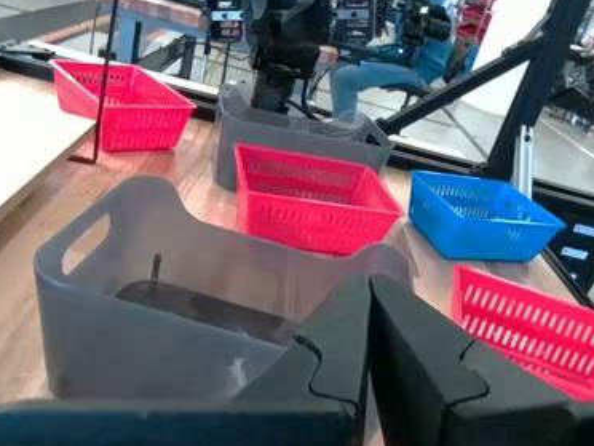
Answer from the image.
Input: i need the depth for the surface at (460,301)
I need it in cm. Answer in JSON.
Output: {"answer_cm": 40.6}
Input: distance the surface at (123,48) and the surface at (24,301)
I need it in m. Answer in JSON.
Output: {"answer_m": 1.637}
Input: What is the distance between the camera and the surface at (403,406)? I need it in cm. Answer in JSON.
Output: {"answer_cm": 7.7}
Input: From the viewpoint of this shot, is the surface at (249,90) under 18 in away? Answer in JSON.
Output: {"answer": false}
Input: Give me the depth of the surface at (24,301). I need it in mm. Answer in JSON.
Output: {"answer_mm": 344}
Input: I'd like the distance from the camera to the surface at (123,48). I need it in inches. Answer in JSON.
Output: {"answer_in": 70.4}
